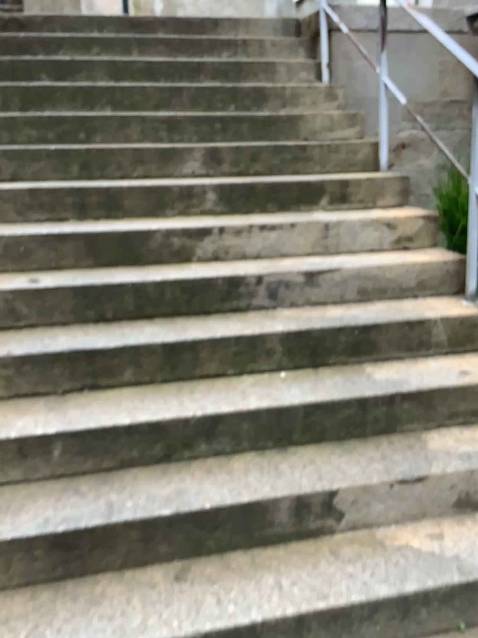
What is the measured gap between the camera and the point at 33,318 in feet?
8.61

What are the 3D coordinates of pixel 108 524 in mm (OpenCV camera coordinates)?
(-382, 602, 1959)

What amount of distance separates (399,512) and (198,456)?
680mm

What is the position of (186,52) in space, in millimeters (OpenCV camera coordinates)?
(-355, -1811, 4642)

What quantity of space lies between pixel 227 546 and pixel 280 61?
3578 millimetres

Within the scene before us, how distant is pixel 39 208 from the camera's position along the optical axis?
10.4 ft

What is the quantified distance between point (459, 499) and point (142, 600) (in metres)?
1.07

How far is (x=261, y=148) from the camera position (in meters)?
3.81

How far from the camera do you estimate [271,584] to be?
1869 mm

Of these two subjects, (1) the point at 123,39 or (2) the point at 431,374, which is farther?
(1) the point at 123,39

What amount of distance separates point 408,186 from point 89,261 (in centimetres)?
178

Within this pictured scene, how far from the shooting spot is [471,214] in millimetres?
3119

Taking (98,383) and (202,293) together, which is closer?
(98,383)

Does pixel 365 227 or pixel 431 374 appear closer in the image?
pixel 431 374

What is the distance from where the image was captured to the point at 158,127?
3.87 metres

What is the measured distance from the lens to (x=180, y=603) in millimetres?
1821

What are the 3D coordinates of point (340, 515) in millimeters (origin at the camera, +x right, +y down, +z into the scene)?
(321, 624, 2115)

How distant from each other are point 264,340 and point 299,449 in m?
0.59

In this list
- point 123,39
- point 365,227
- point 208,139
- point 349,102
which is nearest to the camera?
point 365,227

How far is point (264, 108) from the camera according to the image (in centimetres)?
413

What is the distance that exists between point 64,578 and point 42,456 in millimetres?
436

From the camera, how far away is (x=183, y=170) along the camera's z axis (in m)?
3.56

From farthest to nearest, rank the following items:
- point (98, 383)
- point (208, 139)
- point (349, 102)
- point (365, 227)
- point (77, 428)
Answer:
1. point (349, 102)
2. point (208, 139)
3. point (365, 227)
4. point (98, 383)
5. point (77, 428)
